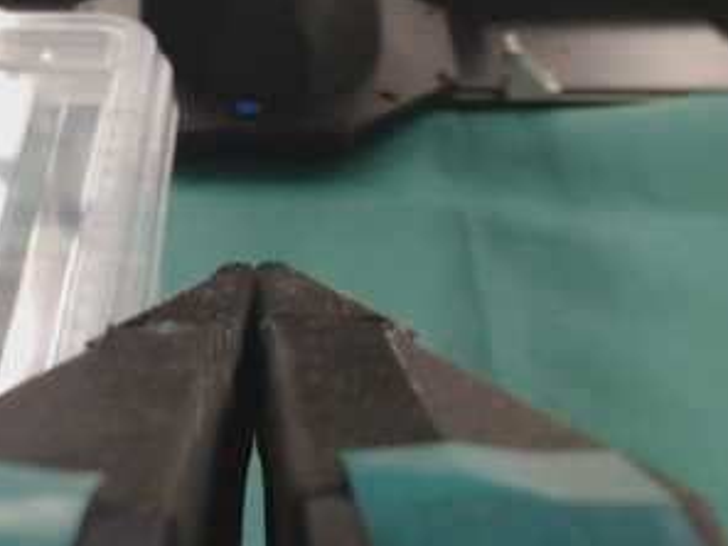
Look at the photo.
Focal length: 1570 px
Tell me if the spot at pixel (502, 121) is nearer to the camera than 20 in. (Y/N) Answer: N
For the spot at pixel (475, 279) and the spot at pixel (598, 6), whose distance to the camera is larger? Answer: The spot at pixel (598, 6) is farther.
Please tell me the depth of the spot at pixel (724, 185) as seen from the camera. Use inches. Answer: I'd say 24.5 in.
